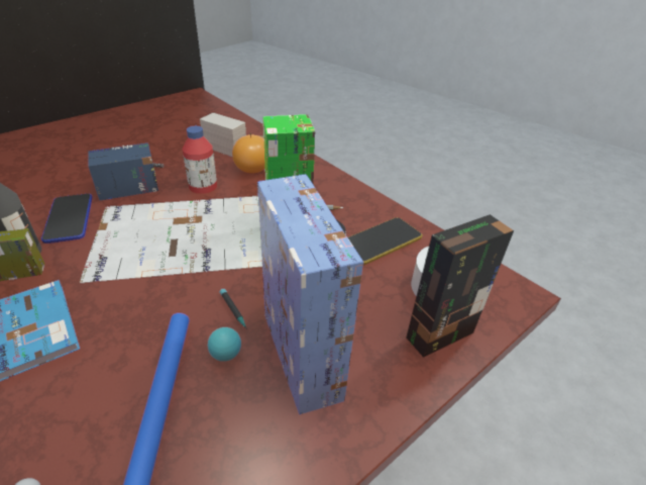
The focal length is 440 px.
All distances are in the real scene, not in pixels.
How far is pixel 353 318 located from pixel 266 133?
0.316m

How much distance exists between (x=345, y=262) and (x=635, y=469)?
1.222m

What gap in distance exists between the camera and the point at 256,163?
90.3 centimetres

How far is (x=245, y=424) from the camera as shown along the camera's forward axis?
50.1 centimetres

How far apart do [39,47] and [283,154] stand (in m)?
0.790

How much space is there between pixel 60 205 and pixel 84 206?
46 millimetres

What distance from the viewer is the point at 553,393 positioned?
4.302 feet

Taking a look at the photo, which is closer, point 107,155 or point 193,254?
point 193,254

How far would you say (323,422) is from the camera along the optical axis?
50.8cm

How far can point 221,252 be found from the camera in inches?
28.97

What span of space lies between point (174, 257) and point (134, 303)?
11.1cm

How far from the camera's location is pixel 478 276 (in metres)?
0.532

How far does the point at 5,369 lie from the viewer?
0.524 m

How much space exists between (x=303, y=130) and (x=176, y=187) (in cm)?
37.8

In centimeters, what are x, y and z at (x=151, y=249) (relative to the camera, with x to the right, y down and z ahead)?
(-29.2, 1.1, 73.4)

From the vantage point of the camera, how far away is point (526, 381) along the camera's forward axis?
133.9 centimetres

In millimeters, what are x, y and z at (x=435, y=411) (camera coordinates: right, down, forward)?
(133, 201, 527)

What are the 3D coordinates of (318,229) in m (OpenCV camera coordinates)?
(-0.005, -0.012, 0.423)

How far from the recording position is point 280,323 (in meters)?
0.520
